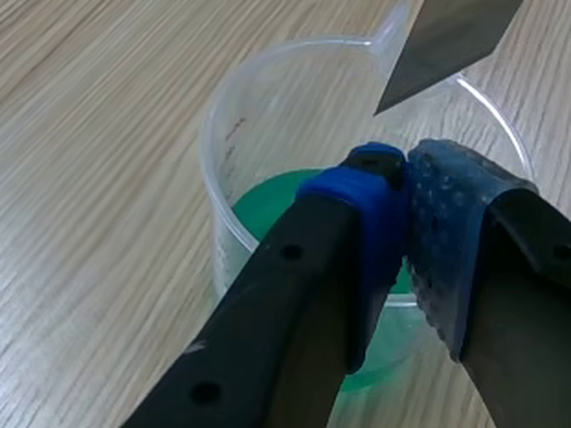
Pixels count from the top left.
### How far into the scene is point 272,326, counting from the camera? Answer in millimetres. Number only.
79

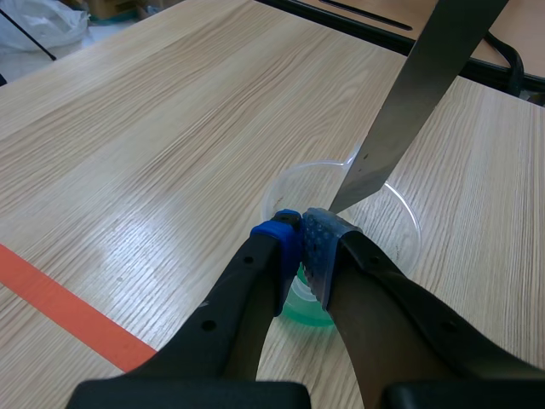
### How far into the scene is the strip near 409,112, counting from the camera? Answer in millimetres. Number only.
143

